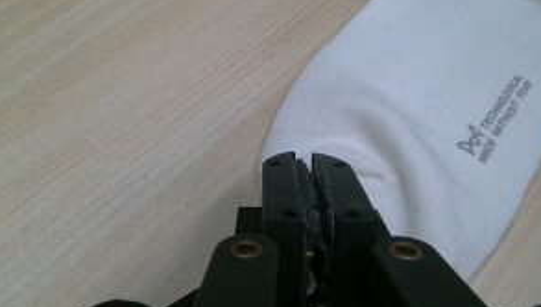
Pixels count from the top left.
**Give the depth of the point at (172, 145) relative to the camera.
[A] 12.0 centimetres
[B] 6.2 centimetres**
A

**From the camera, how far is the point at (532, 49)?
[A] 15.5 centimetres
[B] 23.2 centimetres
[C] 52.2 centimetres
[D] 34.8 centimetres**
A

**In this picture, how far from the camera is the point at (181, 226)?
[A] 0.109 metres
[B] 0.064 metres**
A

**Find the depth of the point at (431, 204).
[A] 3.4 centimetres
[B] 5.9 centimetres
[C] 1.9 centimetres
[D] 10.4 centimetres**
D

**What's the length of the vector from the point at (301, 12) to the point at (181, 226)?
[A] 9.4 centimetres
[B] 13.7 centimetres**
A

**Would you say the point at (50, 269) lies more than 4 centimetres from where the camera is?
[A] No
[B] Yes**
B

